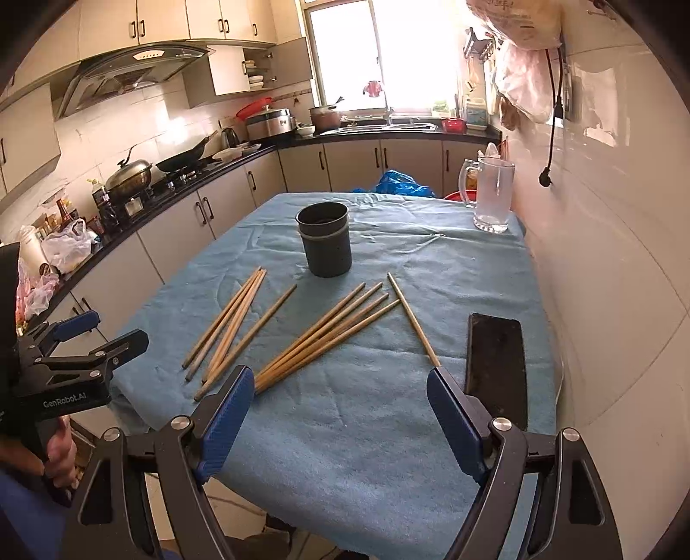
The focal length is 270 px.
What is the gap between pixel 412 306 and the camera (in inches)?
14.11

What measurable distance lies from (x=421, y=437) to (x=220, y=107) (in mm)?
2372

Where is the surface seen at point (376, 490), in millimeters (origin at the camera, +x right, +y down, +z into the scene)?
(32, 173, 189)

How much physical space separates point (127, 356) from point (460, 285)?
41.4cm

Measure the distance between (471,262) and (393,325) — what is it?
0.200m

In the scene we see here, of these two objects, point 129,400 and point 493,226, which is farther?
point 493,226

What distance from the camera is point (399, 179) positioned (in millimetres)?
1009

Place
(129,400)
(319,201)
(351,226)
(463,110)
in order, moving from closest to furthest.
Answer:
(129,400) → (351,226) → (319,201) → (463,110)

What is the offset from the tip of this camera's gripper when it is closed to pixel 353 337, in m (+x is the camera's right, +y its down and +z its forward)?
(0.016, 0.014, 0.204)

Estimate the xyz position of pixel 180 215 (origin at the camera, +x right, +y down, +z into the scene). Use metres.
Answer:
(-0.758, -0.392, 1.052)

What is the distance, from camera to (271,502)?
0.189m

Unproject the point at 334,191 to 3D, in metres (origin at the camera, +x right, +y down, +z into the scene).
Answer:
(-0.037, -0.719, 1.696)

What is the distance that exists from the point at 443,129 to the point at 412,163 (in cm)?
31.3

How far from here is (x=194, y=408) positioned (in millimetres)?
265

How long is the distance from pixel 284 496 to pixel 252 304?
29.0cm

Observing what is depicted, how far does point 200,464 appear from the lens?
6.1cm

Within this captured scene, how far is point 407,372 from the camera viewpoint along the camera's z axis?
28.2cm

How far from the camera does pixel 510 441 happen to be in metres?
0.061

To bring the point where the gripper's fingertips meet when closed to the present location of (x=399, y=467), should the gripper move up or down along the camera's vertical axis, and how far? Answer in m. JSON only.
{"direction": "down", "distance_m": 0.120}

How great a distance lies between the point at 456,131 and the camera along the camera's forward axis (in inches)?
47.61

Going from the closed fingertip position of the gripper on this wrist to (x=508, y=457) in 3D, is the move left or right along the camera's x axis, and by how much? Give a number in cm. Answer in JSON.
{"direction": "right", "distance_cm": 4.8}

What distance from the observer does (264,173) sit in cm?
154.9

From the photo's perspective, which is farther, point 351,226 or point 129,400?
point 351,226

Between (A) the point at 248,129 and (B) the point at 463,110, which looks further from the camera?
(A) the point at 248,129

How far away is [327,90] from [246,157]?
1051 mm

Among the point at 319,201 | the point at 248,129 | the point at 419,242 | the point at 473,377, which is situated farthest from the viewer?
the point at 248,129

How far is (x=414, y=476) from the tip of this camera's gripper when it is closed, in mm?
157
